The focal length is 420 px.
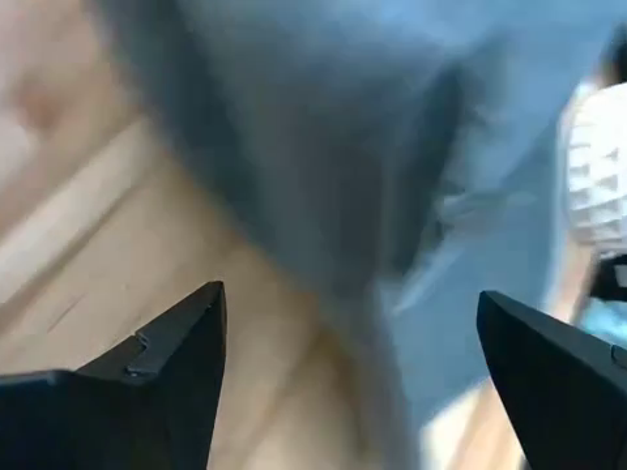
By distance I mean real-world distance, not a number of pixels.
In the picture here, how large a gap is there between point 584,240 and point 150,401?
1.177 feet

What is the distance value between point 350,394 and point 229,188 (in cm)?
9.6

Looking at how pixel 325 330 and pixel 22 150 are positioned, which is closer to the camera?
pixel 22 150

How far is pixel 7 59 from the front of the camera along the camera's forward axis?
0.304ft

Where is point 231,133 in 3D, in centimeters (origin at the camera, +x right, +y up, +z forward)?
(-2.3, 2.9, 12.3)

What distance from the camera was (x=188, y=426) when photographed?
0.245ft

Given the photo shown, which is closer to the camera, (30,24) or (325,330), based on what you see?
(30,24)

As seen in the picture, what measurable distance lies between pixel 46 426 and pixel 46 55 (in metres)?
0.087

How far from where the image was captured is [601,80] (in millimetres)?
325

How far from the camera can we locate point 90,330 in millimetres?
107

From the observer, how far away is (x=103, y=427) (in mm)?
48

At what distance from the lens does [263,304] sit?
137mm

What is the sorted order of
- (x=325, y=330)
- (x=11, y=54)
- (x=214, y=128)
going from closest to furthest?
1. (x=11, y=54)
2. (x=214, y=128)
3. (x=325, y=330)

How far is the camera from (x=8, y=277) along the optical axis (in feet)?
0.315

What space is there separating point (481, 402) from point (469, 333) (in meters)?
0.076

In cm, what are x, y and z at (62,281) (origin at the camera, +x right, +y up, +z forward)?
(-5.9, -1.1, 10.2)

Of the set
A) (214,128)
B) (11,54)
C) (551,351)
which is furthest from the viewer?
(214,128)

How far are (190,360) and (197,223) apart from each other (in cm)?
5.2

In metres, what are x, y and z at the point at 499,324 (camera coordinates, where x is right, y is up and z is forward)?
(0.041, -0.020, 0.089)

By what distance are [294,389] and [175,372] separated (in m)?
0.087

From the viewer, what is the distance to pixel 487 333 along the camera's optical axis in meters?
0.095

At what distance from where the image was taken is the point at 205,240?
123 millimetres

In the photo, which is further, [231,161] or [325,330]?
[325,330]
